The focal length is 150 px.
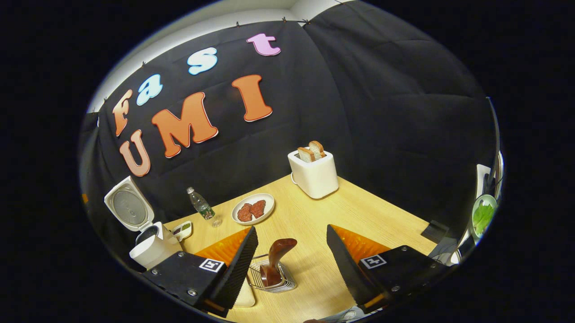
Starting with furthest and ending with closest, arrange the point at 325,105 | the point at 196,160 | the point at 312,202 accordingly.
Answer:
the point at 325,105, the point at 196,160, the point at 312,202

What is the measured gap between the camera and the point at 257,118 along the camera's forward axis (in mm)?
675

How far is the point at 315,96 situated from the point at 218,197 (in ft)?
2.777

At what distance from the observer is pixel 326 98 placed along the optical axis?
74.4 centimetres

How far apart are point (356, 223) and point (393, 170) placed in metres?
0.533

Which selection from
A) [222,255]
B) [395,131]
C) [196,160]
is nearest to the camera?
[222,255]

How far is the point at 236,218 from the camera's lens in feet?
1.609

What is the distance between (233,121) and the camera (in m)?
0.643

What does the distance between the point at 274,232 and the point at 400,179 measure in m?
0.704

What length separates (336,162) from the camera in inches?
34.11

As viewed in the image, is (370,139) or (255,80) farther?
(370,139)

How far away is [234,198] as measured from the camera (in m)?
0.746

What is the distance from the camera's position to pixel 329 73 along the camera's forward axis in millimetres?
704

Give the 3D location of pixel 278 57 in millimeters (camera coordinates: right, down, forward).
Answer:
(-59, -706, 605)

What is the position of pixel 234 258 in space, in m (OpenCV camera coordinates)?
(-0.039, 0.078, 0.079)

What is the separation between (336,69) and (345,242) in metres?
0.968

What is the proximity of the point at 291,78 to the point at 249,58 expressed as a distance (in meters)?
0.283

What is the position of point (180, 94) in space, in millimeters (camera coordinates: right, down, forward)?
(-565, -416, 504)

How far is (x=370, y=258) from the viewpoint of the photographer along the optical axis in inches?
2.52

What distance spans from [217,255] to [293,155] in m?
0.494

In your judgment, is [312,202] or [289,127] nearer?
[312,202]

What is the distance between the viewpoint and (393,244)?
200 mm
